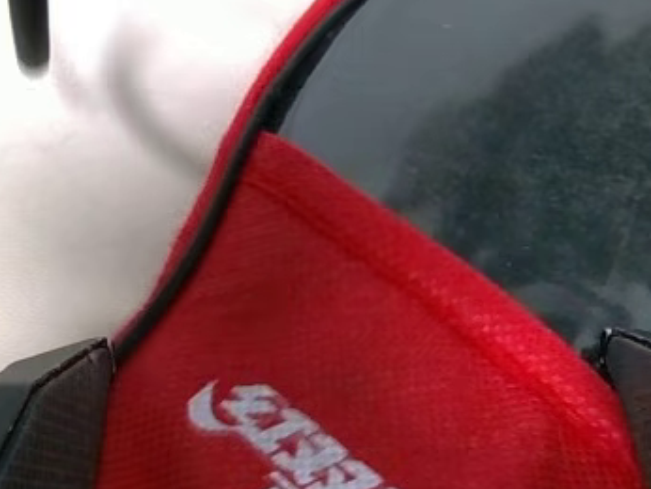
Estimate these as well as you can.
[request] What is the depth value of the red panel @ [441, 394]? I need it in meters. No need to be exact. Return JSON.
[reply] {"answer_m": 0.10}
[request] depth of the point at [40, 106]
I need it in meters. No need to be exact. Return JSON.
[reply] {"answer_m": 0.15}
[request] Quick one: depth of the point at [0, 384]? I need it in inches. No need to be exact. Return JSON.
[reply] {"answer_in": 3}
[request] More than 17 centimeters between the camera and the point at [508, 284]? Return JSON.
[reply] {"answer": false}
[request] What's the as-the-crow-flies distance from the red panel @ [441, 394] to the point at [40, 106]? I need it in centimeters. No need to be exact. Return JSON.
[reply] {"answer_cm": 10}
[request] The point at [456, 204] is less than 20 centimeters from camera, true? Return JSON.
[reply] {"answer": true}
